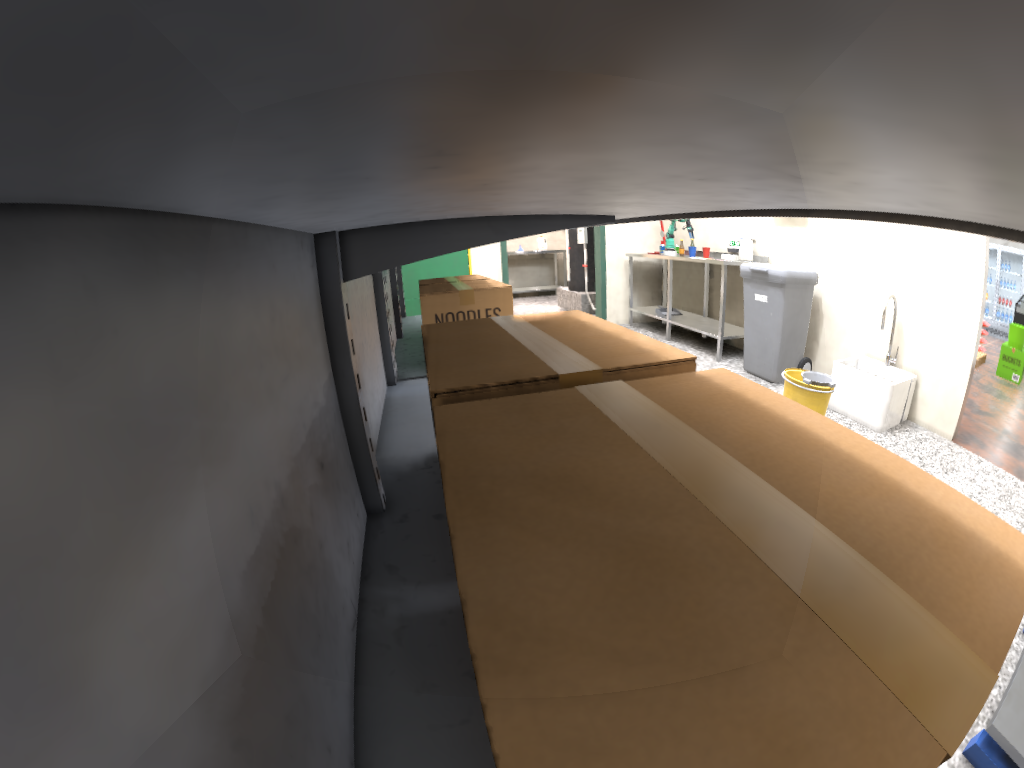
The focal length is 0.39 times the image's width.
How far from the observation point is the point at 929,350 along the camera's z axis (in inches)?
62.01

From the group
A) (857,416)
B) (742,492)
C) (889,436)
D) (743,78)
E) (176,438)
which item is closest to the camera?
(743,78)

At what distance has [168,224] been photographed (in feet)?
0.457

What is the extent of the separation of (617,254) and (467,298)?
3765mm

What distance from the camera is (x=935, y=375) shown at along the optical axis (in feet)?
5.063

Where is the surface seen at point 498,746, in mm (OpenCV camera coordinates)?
(-4, 104, 81)

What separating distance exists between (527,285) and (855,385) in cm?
624.0

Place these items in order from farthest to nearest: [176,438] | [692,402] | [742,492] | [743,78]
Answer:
[692,402]
[742,492]
[176,438]
[743,78]

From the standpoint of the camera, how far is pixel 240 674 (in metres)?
0.138

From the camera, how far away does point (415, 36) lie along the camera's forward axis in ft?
0.181

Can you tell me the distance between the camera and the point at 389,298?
62.97 inches

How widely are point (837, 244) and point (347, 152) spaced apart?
3.420m

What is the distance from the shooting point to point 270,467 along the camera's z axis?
0.258m

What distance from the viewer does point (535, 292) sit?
24.913 feet

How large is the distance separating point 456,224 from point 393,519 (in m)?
0.437

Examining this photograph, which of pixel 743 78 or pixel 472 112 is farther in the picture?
pixel 472 112

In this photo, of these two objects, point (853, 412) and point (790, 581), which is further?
point (853, 412)

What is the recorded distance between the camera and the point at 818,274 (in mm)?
2458

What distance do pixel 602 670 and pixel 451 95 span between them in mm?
179

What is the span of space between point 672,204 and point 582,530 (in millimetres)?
349

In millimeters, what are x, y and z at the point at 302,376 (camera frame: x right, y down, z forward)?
(-213, -8, 370)

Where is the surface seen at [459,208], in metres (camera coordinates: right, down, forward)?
(-0.054, -0.182, 0.386)

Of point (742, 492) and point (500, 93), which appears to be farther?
point (742, 492)
